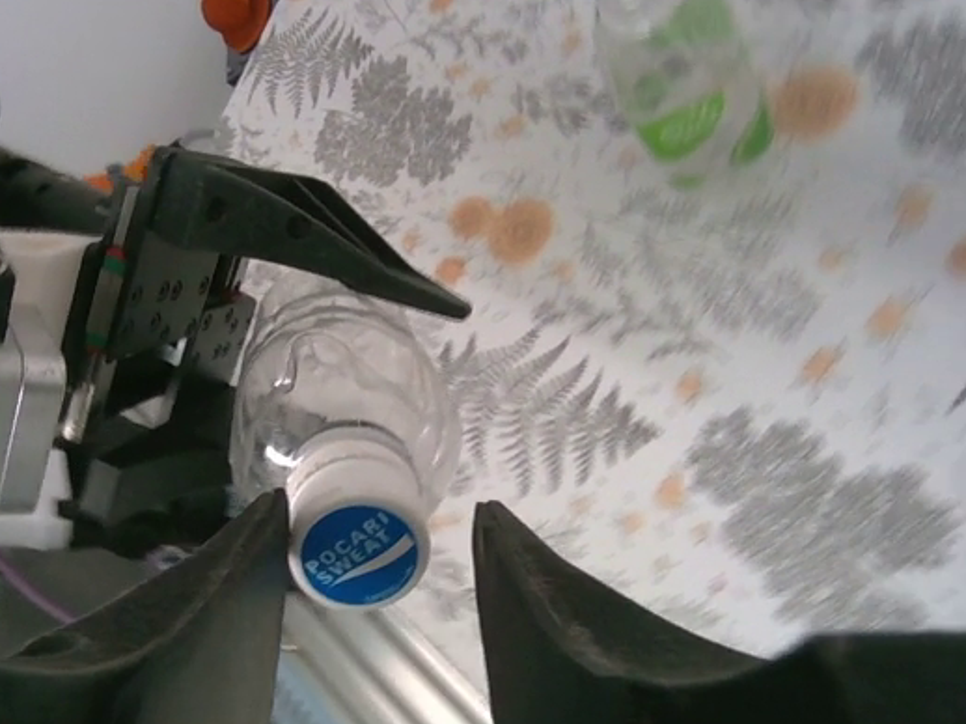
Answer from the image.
Q1. If the photo is rotated 180 degrees, on which side of the cap at pixel (362, 553) does the green-tinted bottle at pixel (685, 84) appear, right or left?
A1. left

Q2. Treating the image as a 2D array with row 0 at the bottom, is the green-tinted bottle at pixel (685, 84) in a higher-numbered row than the cap at pixel (362, 553)?
A2. yes

Q3. From the camera's view, which of right or left makes the statement 'the cap at pixel (362, 553) lies to the ___ of the green-tinted bottle at pixel (685, 84)' true?
A3. left

